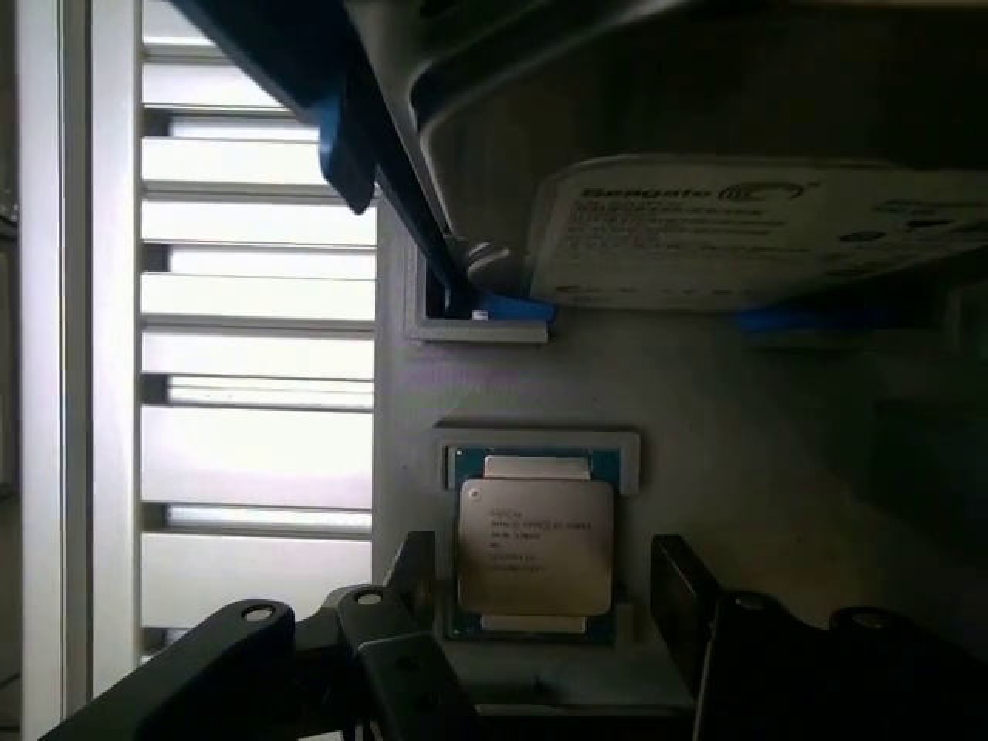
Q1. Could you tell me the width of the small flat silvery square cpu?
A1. Best guess: 1.7 inches.

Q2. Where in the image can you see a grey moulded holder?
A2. (x=625, y=462)

